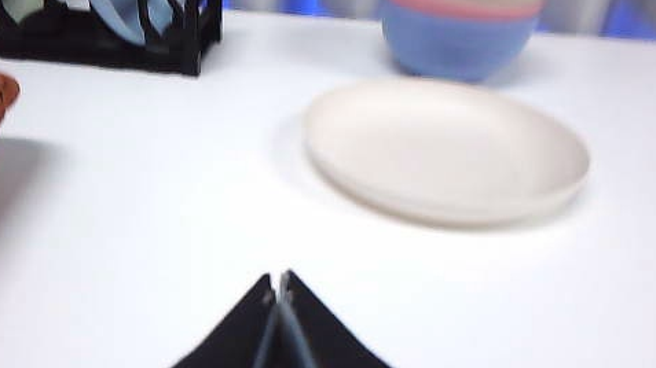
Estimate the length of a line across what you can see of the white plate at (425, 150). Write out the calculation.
True size ≈ 18.9 cm
Edge pixels: (306, 135), (586, 170)
Size in the image = sqrt((586 - 306)^2 + (170 - 135)^2) = 282 px
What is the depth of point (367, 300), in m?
0.334
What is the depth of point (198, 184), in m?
0.425
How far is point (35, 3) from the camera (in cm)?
66.6
